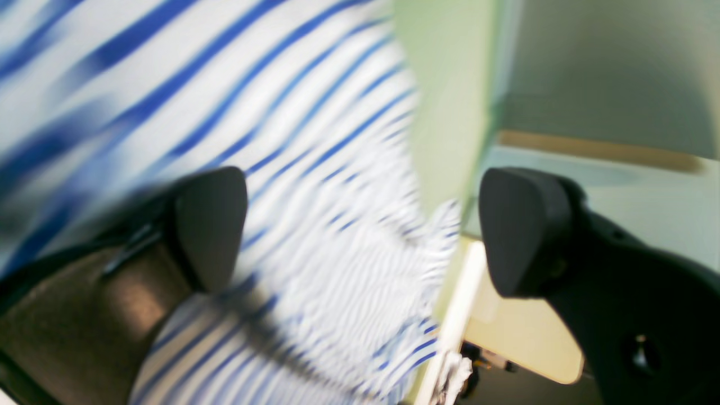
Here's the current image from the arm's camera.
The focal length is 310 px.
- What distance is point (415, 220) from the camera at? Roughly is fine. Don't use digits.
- thirty-six centimetres
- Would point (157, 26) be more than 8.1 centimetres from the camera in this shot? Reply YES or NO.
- YES
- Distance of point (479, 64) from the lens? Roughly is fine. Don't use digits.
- forty-six centimetres
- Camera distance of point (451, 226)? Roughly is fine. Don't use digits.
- fifty-two centimetres
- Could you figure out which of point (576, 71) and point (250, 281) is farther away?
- point (576, 71)
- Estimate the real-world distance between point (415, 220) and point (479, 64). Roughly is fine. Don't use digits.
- twenty-seven centimetres
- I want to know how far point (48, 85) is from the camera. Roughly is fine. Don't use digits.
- nine centimetres
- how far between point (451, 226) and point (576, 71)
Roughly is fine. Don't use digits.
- thirty-nine centimetres
